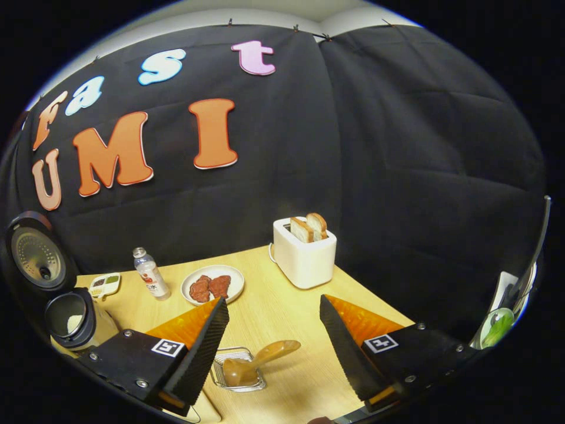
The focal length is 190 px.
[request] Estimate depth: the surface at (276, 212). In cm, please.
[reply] 82.0cm.
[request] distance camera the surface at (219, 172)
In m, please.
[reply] 0.661m.
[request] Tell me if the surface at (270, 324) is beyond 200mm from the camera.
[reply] Yes.
